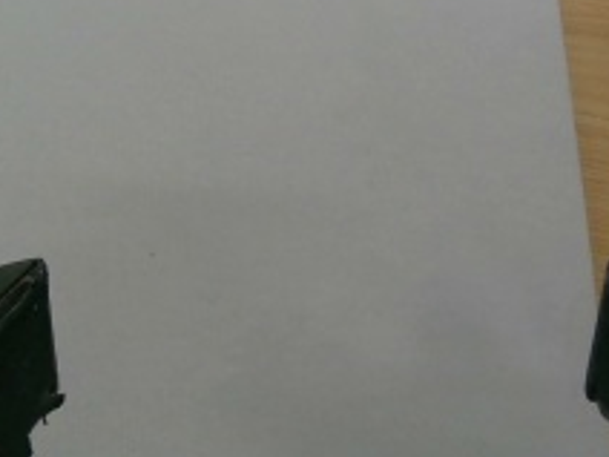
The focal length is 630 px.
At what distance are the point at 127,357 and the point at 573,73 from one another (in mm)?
200

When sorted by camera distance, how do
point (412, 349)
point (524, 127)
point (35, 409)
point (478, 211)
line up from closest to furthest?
point (35, 409), point (412, 349), point (478, 211), point (524, 127)

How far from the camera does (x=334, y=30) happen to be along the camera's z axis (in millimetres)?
230

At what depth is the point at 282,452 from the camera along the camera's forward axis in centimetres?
13.6

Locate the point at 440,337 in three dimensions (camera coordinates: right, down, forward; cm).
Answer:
(3.4, 2.7, 15.7)

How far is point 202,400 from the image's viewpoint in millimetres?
142

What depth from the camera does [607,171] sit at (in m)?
0.217

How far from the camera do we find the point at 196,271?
0.163 metres

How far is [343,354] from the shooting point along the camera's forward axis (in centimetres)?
15.2

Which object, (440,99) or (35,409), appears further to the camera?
(440,99)

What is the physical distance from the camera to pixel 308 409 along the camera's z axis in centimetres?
14.3

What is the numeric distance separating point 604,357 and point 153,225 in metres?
0.118

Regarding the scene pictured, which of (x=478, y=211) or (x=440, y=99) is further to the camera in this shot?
(x=440, y=99)

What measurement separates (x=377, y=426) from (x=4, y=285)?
3.63 inches

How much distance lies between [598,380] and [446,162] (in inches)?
4.28

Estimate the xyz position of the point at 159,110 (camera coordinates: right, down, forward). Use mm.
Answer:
(-47, -38, 199)

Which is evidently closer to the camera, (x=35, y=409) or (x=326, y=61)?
(x=35, y=409)

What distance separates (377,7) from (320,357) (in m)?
0.147

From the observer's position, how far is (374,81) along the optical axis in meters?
0.214

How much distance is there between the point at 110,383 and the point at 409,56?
0.492ft

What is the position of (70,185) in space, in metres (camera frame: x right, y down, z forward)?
(-0.068, -0.012, 0.177)

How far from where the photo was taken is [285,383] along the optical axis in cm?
14.6

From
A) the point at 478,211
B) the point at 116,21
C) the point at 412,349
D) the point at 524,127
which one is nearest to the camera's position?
the point at 412,349
